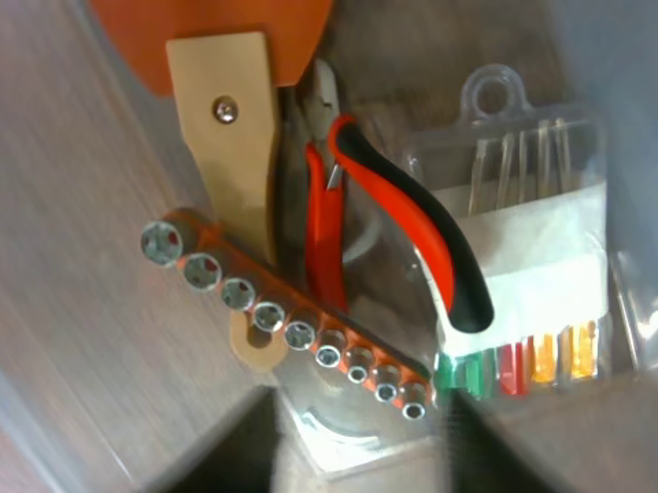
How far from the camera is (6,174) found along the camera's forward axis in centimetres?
19.6

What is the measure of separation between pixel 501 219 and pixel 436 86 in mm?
61

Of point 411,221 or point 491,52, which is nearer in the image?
point 411,221

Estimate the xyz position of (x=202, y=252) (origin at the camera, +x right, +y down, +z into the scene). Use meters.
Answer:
(-0.041, 0.002, 0.150)

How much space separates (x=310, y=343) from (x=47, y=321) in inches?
5.31

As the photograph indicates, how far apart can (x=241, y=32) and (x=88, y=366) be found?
0.170 m

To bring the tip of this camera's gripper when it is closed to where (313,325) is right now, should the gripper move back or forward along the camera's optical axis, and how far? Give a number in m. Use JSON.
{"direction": "forward", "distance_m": 0.068}

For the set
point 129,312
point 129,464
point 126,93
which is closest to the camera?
point 126,93

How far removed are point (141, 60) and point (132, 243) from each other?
7.8 centimetres

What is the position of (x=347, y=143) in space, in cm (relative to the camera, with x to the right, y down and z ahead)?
(0.6, -3.4, 14.7)

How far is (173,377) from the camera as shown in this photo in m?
0.217

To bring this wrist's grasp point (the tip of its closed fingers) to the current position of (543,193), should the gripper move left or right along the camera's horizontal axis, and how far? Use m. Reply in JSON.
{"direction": "right", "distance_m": 0.067}

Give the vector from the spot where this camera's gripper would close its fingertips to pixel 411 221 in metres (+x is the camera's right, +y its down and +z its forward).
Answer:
(0.019, -0.042, 0.036)

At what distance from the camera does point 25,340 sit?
0.220 m

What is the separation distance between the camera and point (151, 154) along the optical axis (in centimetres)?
18.6

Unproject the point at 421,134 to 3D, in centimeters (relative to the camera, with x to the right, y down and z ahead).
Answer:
(3.7, -4.4, 17.4)

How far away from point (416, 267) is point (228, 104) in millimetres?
99

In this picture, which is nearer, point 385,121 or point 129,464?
point 385,121

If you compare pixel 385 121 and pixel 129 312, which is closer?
pixel 385 121

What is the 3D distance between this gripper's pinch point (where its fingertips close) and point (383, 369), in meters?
0.072

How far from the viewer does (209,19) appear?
0.499ft

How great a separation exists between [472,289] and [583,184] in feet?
0.191

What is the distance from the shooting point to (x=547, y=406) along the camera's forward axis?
202 mm

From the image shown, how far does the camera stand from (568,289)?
15.0 centimetres

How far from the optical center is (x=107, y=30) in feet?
0.517

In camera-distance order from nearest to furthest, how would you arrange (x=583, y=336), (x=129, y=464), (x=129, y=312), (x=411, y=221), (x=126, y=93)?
(x=411, y=221)
(x=583, y=336)
(x=126, y=93)
(x=129, y=312)
(x=129, y=464)

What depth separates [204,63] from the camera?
0.155 m
